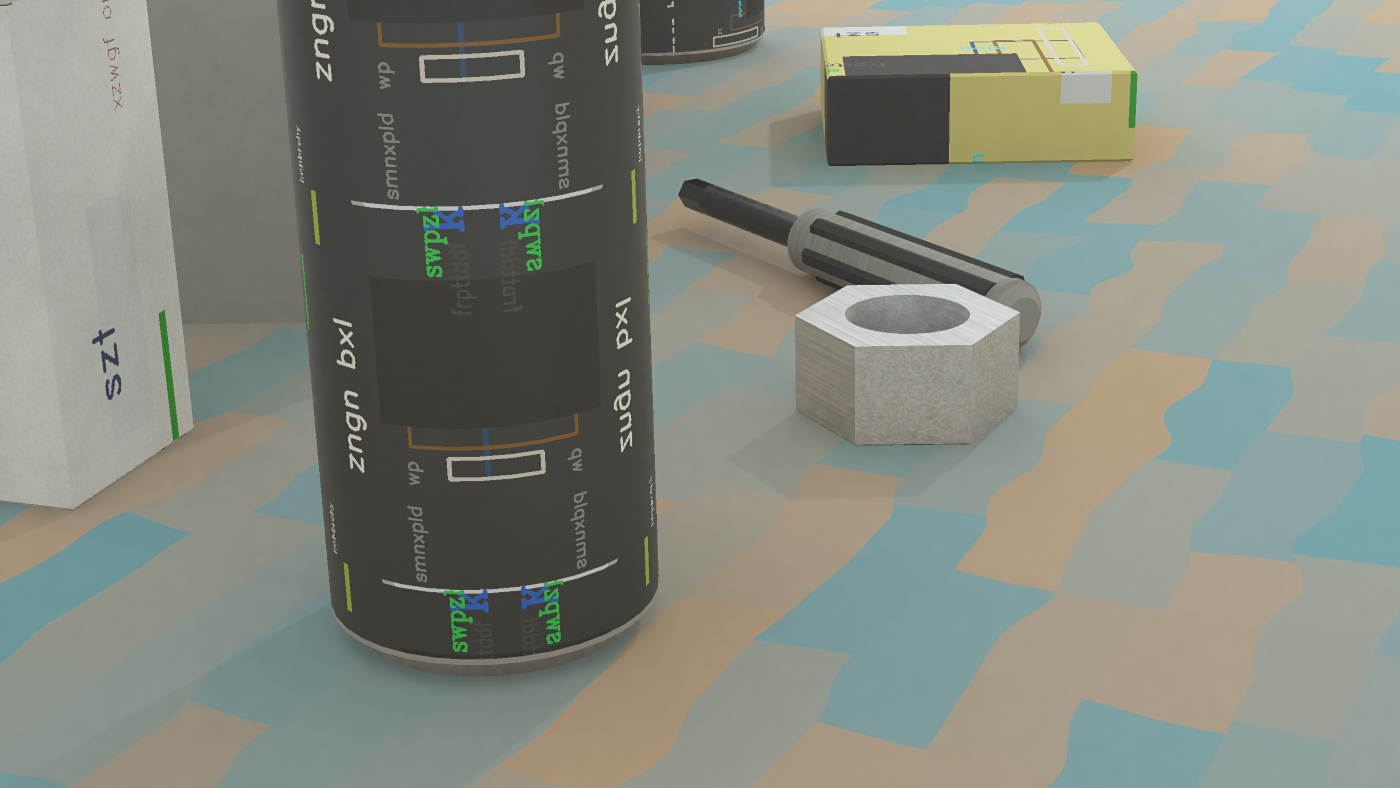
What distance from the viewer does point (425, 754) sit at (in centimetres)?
31.6

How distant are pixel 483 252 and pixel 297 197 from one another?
0.03 metres

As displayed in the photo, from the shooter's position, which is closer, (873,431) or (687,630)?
(687,630)

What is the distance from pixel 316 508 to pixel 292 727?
0.272 feet

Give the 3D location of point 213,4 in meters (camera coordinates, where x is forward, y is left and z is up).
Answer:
(0.479, 0.106, 0.085)

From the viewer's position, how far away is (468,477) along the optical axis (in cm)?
32.3

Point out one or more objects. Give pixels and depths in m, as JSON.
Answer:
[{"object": "box", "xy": [975, 95], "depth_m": 0.617}]

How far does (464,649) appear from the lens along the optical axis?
0.33 m

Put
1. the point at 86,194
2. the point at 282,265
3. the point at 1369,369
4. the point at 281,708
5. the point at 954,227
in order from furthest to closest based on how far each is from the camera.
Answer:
the point at 954,227 → the point at 282,265 → the point at 1369,369 → the point at 86,194 → the point at 281,708

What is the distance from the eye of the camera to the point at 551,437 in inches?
12.74

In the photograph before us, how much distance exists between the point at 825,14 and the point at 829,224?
34.9 centimetres

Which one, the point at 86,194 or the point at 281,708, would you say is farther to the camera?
the point at 86,194

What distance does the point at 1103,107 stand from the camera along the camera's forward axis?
0.62m

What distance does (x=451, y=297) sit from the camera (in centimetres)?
31.3

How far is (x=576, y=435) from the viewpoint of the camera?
326 mm

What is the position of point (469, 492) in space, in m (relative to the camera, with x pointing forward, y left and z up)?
(0.323, 0.034, -0.014)

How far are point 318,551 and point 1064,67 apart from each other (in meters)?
0.31

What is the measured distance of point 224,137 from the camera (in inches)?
19.26
